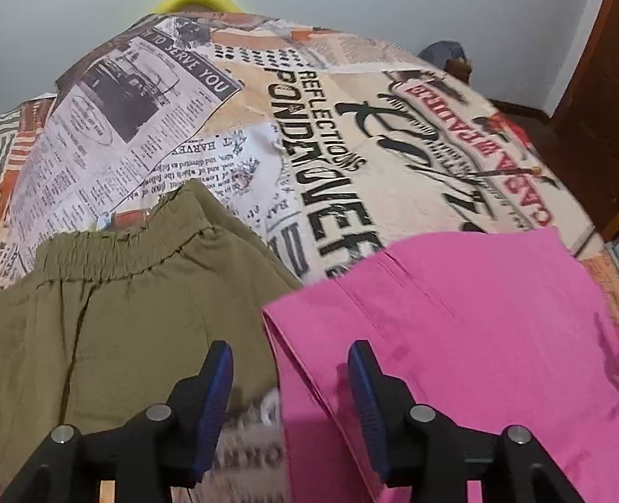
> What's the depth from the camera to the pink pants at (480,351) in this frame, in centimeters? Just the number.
15.4
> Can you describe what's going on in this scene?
Two garments, one olive green with a gathered waistband and one bright pink, lie on a surface covered with a newspaper-style printed fabric. Two pairs of dark gripper fingers reach in from the bottom of the view. Behind the surface are a pale wall and some dark brown wood on the right.
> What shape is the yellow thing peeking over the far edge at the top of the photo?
The part that shows is a curved arch.
